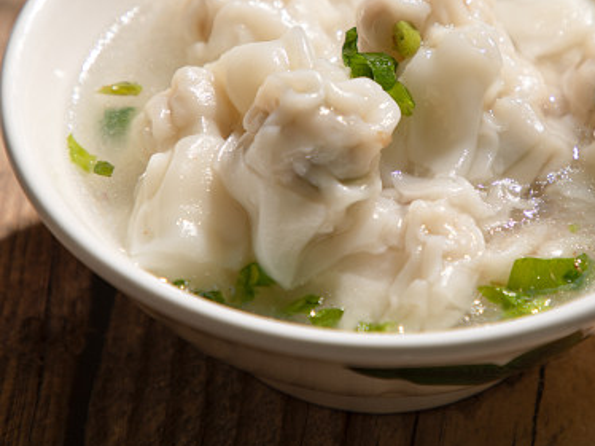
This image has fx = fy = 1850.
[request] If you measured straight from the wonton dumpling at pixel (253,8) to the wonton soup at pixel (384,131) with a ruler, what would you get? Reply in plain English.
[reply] Around 5.6 cm.
